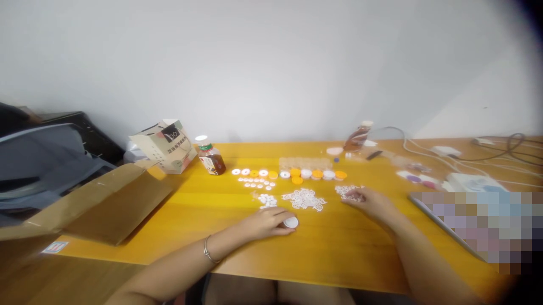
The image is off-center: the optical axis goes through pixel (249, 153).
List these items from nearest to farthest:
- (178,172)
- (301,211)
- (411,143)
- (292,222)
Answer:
(292,222), (301,211), (178,172), (411,143)

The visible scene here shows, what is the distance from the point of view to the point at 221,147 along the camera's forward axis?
67.7cm

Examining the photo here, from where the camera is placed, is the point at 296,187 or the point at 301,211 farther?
the point at 296,187

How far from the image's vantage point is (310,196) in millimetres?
382

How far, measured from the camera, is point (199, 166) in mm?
568

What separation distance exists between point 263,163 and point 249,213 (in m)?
0.24

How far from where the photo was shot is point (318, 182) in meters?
0.43

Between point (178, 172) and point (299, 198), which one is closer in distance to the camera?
point (299, 198)

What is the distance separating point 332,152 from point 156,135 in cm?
66.2

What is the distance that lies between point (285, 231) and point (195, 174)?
0.39 meters

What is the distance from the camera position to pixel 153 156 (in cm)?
46.9

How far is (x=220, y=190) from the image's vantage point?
437mm

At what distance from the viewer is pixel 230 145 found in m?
0.69

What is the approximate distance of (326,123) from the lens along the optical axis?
4.130ft

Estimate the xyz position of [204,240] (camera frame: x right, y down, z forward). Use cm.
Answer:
(-9.4, 24.0, 27.7)

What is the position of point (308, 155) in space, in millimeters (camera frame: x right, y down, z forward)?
(247, 14, 557)

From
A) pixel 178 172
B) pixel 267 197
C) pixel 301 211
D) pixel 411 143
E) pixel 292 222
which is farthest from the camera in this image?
pixel 411 143

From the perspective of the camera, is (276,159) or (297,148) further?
(297,148)

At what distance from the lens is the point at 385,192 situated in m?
0.39

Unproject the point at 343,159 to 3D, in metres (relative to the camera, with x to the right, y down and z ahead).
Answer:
(0.366, 0.033, 0.520)

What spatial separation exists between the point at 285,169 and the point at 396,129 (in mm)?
735

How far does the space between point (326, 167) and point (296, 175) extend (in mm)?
121

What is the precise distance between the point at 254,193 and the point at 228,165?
0.642 ft
